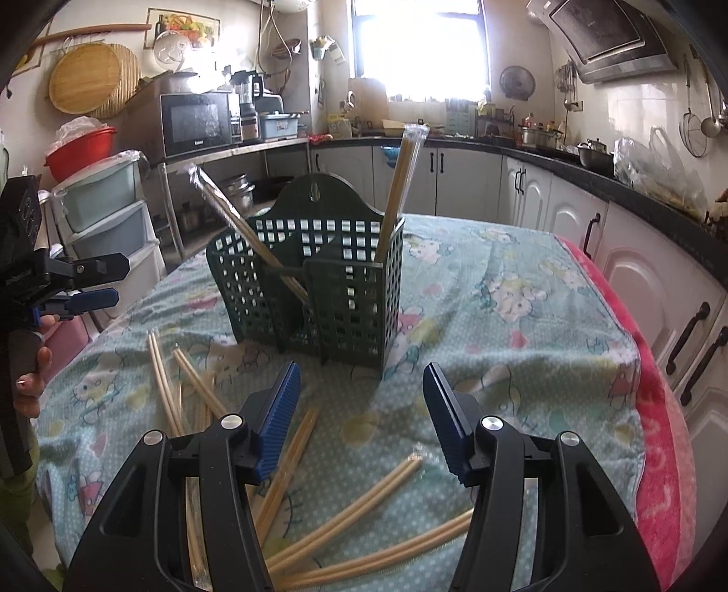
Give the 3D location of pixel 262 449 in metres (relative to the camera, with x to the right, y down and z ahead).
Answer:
(-0.029, 0.043, 0.069)

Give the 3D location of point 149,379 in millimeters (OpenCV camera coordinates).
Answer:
(-235, 88, 235)

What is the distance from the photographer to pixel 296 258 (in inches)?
10.83

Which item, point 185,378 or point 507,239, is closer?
point 185,378

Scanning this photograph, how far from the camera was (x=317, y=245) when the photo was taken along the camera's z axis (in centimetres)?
27.8

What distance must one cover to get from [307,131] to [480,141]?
1.25 metres

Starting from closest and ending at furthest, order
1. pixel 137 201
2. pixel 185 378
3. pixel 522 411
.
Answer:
1. pixel 522 411
2. pixel 185 378
3. pixel 137 201

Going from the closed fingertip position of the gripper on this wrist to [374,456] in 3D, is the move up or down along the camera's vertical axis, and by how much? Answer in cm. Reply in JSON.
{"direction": "down", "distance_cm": 7.5}

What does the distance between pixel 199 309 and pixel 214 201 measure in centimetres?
21.5

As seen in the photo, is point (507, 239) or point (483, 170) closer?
point (507, 239)

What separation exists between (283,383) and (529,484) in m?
0.18

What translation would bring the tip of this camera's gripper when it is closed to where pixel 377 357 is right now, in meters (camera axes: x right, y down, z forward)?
(0.013, 0.013, 0.110)

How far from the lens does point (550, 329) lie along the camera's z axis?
27.4 cm

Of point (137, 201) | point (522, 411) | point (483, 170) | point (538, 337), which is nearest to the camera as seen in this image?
point (522, 411)

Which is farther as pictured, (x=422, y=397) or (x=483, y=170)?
(x=483, y=170)

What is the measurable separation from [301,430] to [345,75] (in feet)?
8.22

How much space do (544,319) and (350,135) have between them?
2004 mm

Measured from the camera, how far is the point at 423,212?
173.9 cm

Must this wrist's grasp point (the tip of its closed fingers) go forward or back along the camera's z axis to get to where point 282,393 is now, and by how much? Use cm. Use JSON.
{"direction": "back", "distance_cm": 3.5}

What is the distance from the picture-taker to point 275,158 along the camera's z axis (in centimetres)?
175.6

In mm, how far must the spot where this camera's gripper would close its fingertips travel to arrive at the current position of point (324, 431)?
97

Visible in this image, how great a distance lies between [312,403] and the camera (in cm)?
22.0

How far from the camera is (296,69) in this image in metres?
1.54

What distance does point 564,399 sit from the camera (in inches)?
7.64

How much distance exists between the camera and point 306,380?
0.792ft

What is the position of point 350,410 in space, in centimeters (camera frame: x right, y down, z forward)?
(-0.9, 8.9, 21.3)

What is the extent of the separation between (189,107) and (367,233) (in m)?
1.06
